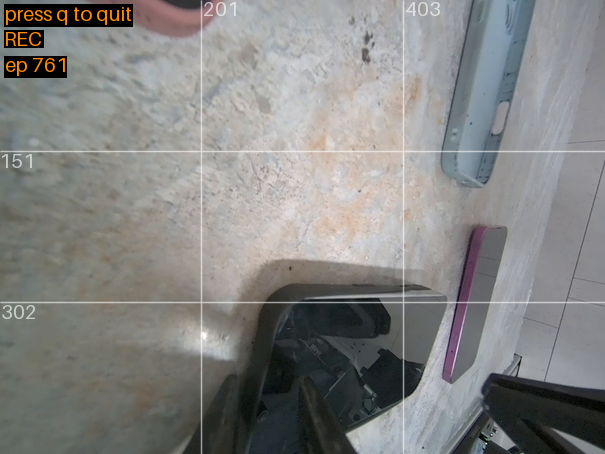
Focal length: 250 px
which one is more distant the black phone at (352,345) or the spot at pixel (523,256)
the spot at pixel (523,256)
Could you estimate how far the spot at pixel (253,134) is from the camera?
about 8.4 centimeters
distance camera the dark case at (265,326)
about 9.0 centimeters
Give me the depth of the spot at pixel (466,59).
about 17.8 centimeters
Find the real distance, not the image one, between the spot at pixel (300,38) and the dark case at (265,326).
about 9.6 centimeters
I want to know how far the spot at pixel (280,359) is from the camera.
about 9.1 centimeters
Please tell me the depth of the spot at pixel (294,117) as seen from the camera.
about 9.5 centimeters
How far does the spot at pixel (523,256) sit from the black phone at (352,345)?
about 44.3 centimeters
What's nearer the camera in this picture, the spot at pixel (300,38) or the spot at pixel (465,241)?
the spot at pixel (300,38)
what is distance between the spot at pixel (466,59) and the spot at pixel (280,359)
about 19.9 centimeters
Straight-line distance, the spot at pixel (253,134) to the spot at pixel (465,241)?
about 23.2 centimeters
